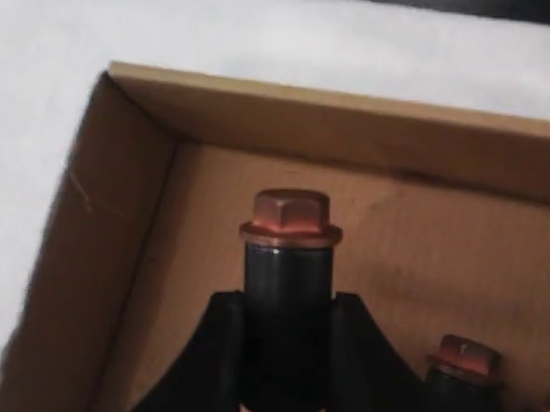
From the viewpoint of this photo, the spot at pixel (x=217, y=200) is 199 mm away.
From the viewpoint of this photo, the spot at pixel (x=20, y=132) is 232 mm away.
From the viewpoint of this photo, the spot at pixel (x=321, y=300) is 102 mm away.
From the viewpoint of this photo, the spot at pixel (x=308, y=129) is 167 mm away.
From the viewpoint of this photo, the spot at pixel (x=52, y=250) is 160 mm away.
